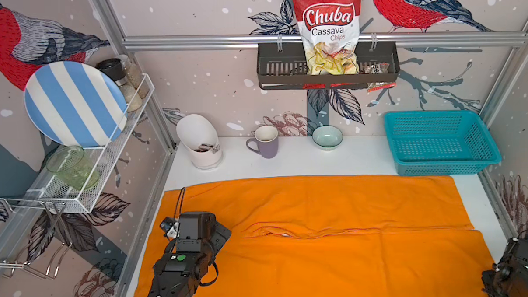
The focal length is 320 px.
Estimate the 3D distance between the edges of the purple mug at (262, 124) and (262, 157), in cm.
12.0
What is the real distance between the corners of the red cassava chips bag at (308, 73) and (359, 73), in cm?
14.4
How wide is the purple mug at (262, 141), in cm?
11.9
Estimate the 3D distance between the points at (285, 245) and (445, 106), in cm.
78.4
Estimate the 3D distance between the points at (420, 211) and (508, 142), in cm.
38.7
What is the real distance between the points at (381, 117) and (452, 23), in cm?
38.3
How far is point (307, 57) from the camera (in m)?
0.894
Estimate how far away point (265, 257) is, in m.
0.931
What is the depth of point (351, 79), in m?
0.902
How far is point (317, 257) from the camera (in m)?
0.934
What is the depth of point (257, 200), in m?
1.059
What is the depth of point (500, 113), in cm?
112.7
